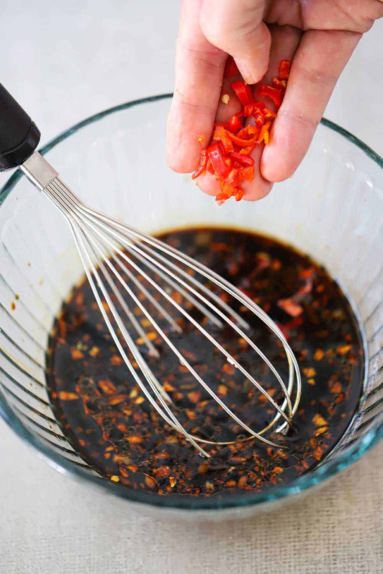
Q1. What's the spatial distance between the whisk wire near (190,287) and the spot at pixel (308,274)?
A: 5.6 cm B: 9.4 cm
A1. B

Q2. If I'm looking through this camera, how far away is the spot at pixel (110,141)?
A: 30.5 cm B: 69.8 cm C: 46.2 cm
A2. C

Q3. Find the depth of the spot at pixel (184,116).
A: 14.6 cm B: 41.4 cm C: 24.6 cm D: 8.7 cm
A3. B

